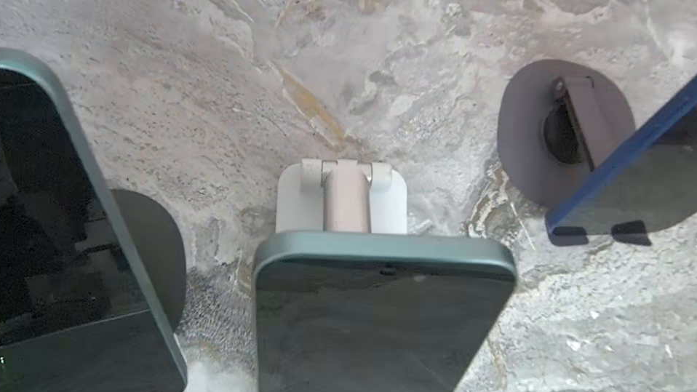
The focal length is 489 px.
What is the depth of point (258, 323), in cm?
13.8
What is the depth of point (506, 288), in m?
0.131
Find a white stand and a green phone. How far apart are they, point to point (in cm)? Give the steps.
White stand: pixel (345, 197), depth ~ 22.3 cm
Green phone: pixel (381, 349), depth ~ 15.1 cm
Offset across the image ~ 4.2 cm
Depth offset = 22.3 - 15.1 = 7.2 cm
Distance = sqrt(offset across the image**2 + depth offset**2) = sqrt(4.2**2 + 7.2**2) = 8.3 cm
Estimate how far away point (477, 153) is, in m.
0.271
